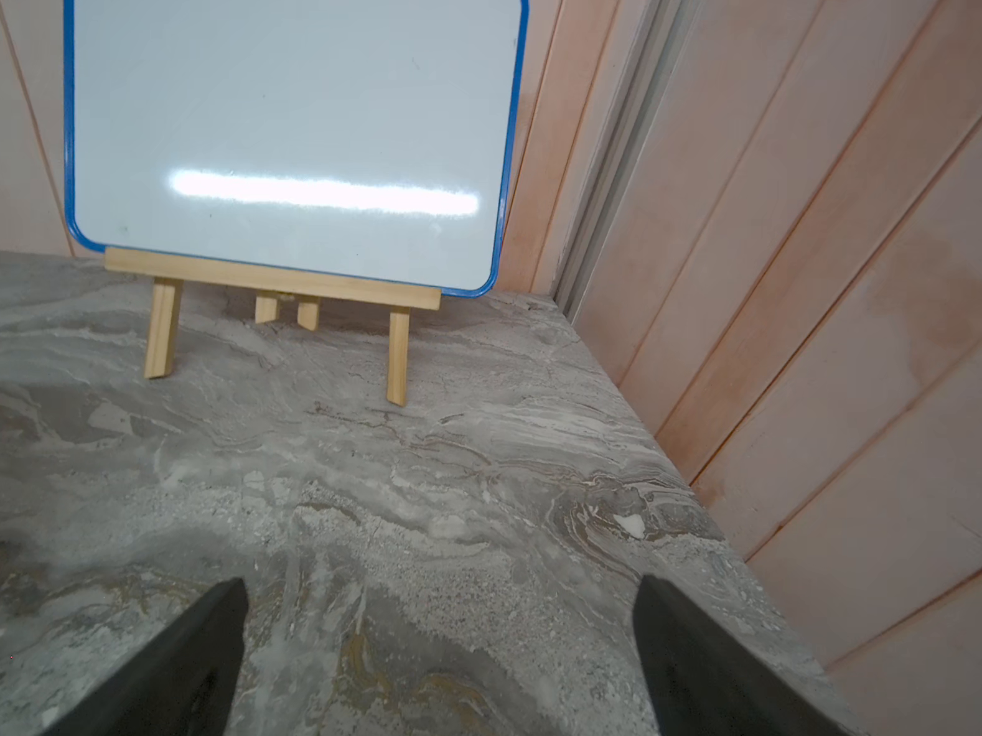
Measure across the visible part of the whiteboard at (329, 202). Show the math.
Physical size ≈ 29.4 cm
Opposite edges: (65, 202), (505, 202)
Size in the image = 505 - 65 = 440 px
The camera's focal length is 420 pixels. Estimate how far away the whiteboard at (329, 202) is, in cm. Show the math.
Depth = focal length × physical size / size in the image = 420 × 29.4 / 440 = 28.1 cm
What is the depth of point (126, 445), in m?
0.269
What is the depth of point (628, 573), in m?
0.259
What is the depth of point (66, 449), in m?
0.258
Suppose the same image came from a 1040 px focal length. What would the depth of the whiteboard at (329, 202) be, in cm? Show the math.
Depth = focal length × physical size / size in the image = 1040 × 29.4 / 440 = 69.5 cm
